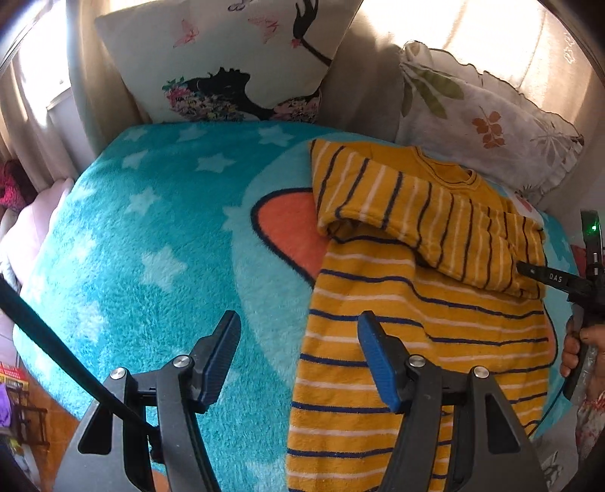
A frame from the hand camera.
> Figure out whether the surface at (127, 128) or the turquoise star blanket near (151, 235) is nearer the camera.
the turquoise star blanket near (151, 235)
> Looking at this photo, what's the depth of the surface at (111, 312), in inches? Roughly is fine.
approximately 7 in
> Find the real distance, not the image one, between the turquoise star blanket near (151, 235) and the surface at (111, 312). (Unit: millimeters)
approximately 99 mm
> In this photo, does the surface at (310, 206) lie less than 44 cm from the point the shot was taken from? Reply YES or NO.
YES
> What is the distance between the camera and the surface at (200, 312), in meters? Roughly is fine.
approximately 0.19 m
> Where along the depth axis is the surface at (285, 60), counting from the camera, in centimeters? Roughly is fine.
approximately 21 cm
